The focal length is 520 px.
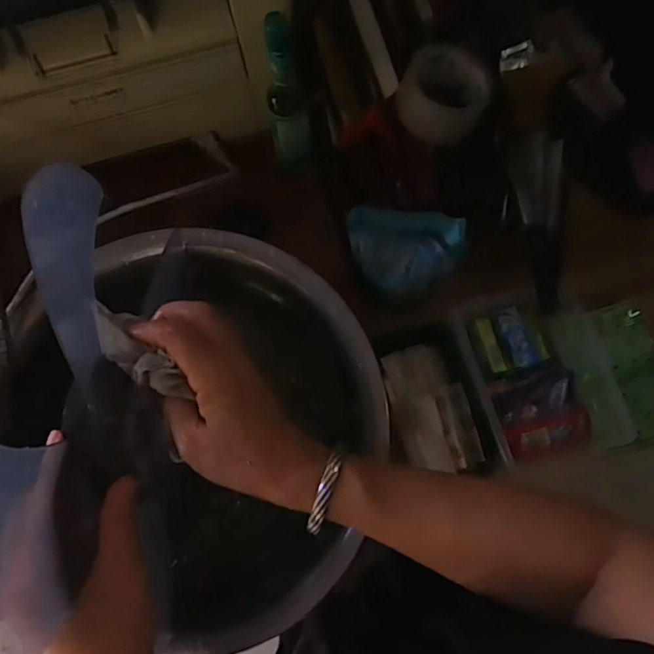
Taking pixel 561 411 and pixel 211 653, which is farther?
pixel 561 411

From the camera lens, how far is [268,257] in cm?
46.0

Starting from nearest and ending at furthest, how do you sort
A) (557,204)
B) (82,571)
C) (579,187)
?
(82,571)
(557,204)
(579,187)

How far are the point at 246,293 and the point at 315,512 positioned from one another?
220mm

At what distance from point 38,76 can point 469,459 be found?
54.5 centimetres

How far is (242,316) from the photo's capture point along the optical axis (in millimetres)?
472

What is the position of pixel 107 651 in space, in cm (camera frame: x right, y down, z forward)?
(-11.1, 16.5, 26.3)

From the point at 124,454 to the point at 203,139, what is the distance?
0.387 metres

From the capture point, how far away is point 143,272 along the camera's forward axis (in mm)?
385

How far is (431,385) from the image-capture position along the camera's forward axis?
567 mm

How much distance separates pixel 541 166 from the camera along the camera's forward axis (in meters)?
0.567

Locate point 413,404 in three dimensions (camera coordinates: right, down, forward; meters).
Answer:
(0.093, 0.084, 0.562)

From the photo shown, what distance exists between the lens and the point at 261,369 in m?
0.471

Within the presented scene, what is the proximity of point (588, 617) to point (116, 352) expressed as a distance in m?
0.307

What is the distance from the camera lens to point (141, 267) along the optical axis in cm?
38.6

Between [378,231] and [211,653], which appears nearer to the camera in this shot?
[211,653]

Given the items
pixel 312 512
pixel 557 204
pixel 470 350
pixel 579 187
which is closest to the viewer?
pixel 312 512

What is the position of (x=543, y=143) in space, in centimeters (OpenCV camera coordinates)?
(23.8, -20.1, 57.0)

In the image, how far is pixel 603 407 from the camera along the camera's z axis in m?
0.547

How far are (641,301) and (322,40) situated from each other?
553 millimetres

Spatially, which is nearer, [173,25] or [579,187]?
[173,25]

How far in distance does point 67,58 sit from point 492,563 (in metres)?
0.507

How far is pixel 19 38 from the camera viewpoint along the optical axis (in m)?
0.429
